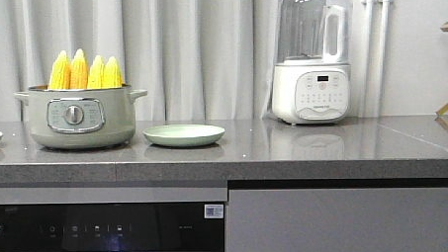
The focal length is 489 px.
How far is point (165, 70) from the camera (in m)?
1.550
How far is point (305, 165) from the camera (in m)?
0.971
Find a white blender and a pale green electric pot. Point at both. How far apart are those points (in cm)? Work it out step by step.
White blender: at (312, 59), depth ≈ 137.8 cm
Pale green electric pot: at (75, 119), depth ≈ 103.1 cm
Difference in the image plane ≈ 63.0 cm
Depth difference = 137.8 - 103.1 = 34.7 cm
Distance = sqrt(difference in the image plane^2 + depth difference^2) = sqrt(63.0^2 + 34.7^2) = 71.9 cm
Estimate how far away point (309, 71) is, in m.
1.331
